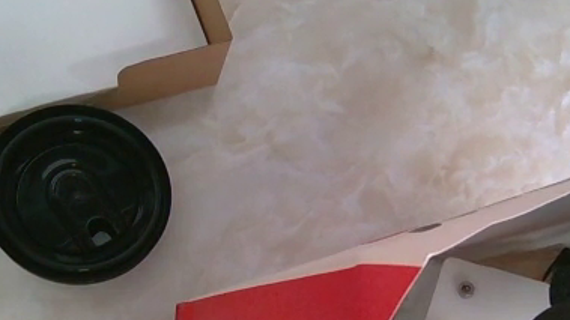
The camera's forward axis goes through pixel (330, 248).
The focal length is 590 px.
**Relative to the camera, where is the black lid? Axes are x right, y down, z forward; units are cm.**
-13.4, -3.4, 30.9

